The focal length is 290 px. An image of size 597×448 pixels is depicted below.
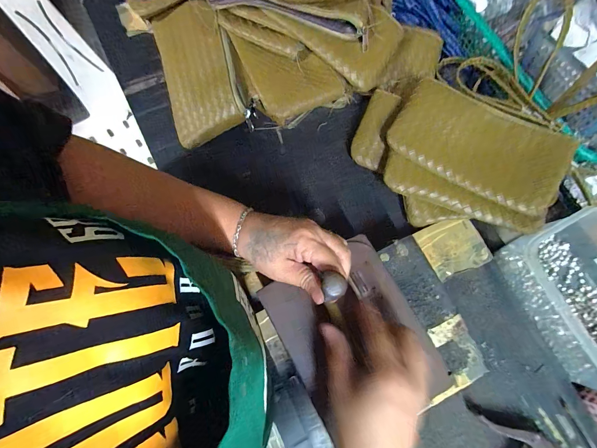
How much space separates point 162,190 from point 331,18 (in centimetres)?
30.0

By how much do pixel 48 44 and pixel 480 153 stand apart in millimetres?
996

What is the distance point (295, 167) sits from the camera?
423mm

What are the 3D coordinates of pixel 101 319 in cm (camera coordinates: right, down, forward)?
(-9.2, 4.5, 13.6)

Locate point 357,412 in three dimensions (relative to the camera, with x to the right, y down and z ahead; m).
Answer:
(0.042, 0.136, 0.210)

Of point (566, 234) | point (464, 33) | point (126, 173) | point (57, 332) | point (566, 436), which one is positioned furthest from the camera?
point (464, 33)

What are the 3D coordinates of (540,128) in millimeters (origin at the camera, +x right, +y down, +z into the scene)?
(299, -118, 361)

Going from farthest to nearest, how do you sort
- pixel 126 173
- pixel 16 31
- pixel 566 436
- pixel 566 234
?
pixel 16 31 → pixel 566 234 → pixel 566 436 → pixel 126 173

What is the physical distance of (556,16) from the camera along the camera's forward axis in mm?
373

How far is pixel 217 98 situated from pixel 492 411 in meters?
0.494

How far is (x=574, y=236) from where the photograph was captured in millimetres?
404

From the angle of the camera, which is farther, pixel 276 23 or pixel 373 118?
pixel 373 118

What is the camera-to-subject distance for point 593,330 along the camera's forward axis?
372 mm

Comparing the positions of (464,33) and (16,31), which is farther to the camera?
(16,31)

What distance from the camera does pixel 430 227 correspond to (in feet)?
1.260

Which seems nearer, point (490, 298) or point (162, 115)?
point (490, 298)

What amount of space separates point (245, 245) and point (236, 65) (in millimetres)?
254

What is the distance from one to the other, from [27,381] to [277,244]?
0.168 m

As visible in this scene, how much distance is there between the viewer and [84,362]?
5.25 inches

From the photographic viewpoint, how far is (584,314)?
1.244ft

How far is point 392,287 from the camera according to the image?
321mm

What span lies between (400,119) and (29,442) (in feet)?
1.370

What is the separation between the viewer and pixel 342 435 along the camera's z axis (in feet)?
0.695
